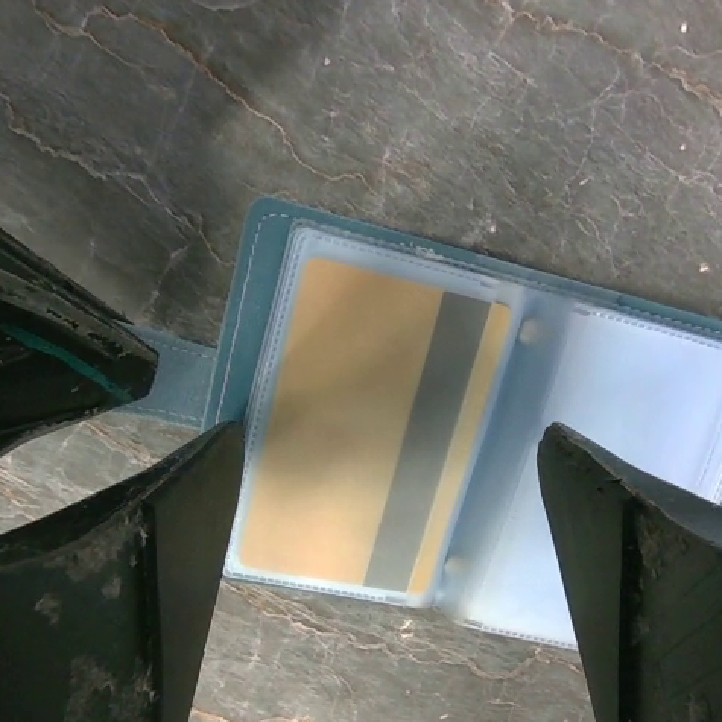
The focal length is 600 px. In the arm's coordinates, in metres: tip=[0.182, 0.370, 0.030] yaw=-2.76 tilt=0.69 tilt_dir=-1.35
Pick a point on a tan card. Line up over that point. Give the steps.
Tan card: pixel (339, 411)
Going straight down, the gripper lands at: (384, 427)
Offset right in the picture ~ -0.012 m
Offset up in the picture ~ 0.005 m
Picture right, in the arm's axes = (cos(yaw), sin(yaw)) = (cos(-2.76), sin(-2.76)) = (-0.928, -0.372)
Picture up, in the arm's axes = (-sin(yaw), cos(yaw)) = (0.372, -0.928)
Move = offset right * picture right + offset up * picture up = -0.012 * (-0.928, -0.372) + 0.005 * (0.372, -0.928) = (0.013, 0.000) m
New position = tip + move = (0.182, 0.370) + (0.013, 0.000) = (0.195, 0.370) m
Length of the move = sqrt(0.013**2 + 0.000**2) = 0.013 m
Lined up to begin with (within 0.02 m)? 0.013 < 0.02, so yes
